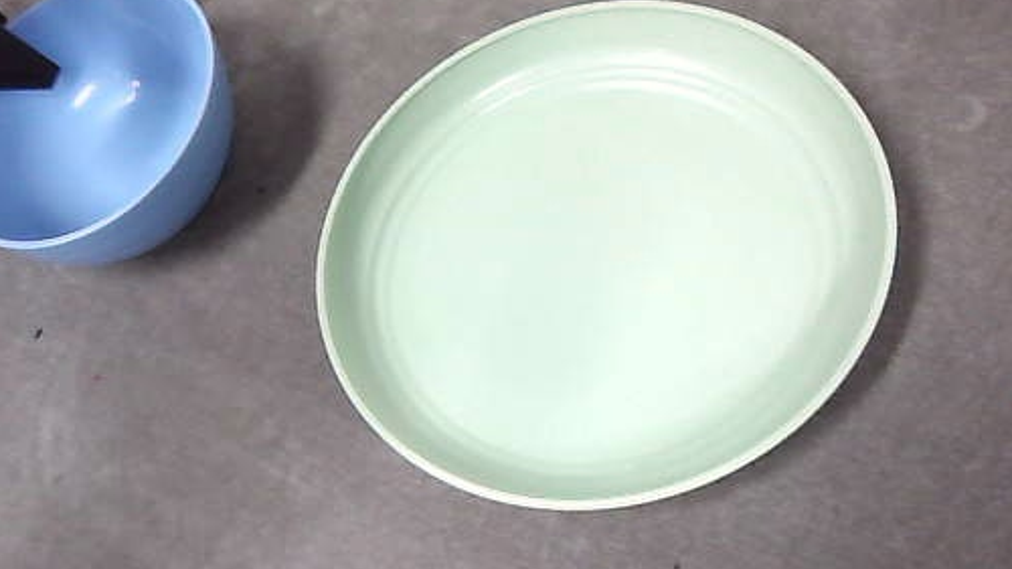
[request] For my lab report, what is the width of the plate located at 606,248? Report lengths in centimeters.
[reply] 19.8 cm
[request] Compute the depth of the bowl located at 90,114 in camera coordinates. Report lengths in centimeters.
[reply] 43.5 cm
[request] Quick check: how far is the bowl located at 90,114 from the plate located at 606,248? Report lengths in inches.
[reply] 10.0 in
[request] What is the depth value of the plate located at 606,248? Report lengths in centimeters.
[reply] 34.2 cm
